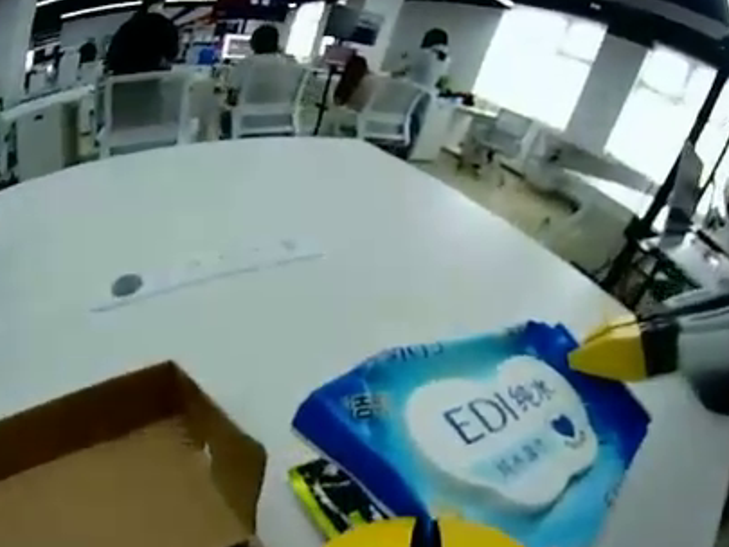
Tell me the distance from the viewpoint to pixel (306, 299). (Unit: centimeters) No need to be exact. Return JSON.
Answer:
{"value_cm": 41}
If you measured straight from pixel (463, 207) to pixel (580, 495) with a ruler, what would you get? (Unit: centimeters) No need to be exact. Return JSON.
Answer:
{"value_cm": 70}
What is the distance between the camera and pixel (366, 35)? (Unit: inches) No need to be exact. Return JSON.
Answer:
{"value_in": 122}
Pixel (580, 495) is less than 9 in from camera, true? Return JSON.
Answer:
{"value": true}
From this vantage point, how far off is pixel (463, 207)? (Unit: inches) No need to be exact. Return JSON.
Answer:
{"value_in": 30}
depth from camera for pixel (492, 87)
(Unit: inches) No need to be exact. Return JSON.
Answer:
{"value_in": 174}
